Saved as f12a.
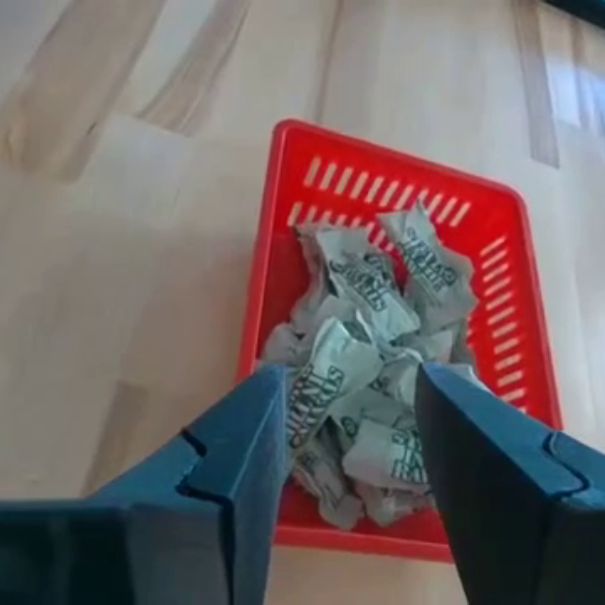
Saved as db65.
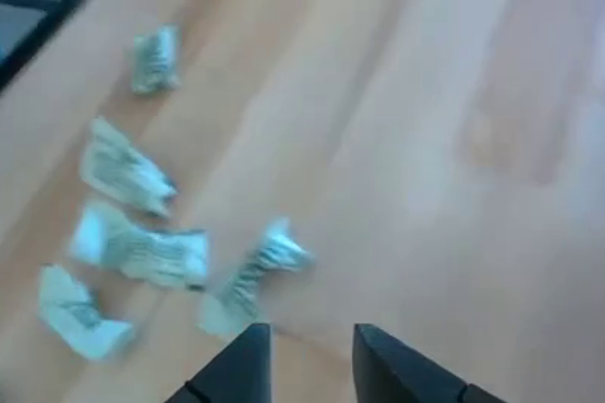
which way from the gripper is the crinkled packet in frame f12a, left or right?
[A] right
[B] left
A
